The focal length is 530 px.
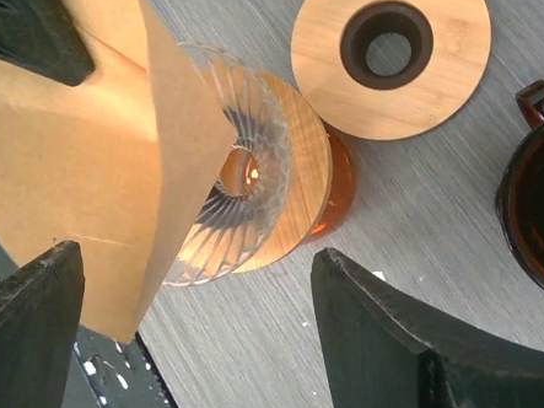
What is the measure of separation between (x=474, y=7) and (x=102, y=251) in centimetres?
27.4

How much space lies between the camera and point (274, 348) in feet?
1.312

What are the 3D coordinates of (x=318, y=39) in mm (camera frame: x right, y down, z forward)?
(30, -108, 351)

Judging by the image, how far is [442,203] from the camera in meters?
0.364

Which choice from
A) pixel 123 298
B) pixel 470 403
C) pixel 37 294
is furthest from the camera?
pixel 123 298

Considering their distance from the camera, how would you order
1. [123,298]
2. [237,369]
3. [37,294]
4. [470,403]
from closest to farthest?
[470,403] → [37,294] → [123,298] → [237,369]

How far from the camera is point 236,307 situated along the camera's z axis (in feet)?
1.339

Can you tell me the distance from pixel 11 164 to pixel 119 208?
0.041m

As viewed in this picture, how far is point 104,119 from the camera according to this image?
0.181 m

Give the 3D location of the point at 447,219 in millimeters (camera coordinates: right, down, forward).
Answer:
(113, 10, 363)

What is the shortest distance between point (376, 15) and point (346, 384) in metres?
0.284

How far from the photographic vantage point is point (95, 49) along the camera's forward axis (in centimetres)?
17.1

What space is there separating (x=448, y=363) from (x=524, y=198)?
259mm

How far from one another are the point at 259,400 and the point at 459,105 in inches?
9.86

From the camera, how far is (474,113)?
0.357 meters

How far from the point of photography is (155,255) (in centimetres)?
15.4

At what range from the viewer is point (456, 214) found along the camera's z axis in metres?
0.361

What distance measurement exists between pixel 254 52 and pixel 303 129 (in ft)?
0.577

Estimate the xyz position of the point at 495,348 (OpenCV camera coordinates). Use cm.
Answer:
(3.2, 2.1, 8.1)

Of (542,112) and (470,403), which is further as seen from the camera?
(542,112)

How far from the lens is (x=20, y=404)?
95mm

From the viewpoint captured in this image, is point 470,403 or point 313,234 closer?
point 470,403

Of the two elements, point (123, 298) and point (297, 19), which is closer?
point (123, 298)
